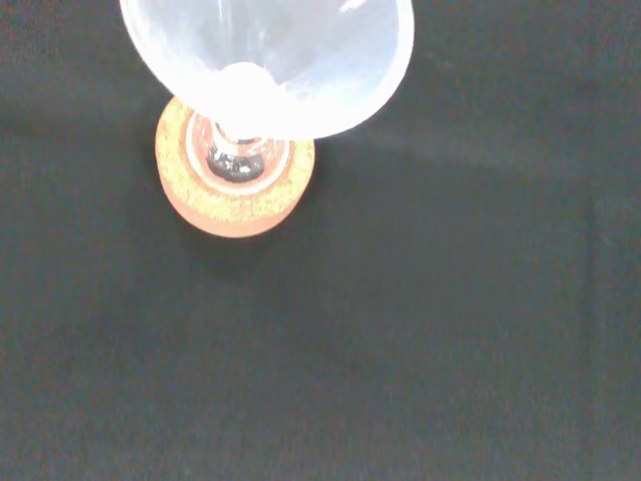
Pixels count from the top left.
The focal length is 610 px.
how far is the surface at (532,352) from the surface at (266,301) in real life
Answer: 15.0 centimetres.
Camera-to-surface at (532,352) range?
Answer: 34.1 centimetres.
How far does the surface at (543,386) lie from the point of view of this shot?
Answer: 33.7 centimetres.
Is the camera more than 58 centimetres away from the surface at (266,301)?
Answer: Nope.
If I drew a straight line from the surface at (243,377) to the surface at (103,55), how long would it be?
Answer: 18.7 centimetres.
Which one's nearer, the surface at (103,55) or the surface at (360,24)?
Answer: The surface at (360,24).
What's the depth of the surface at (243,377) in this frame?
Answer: 30.8 centimetres.
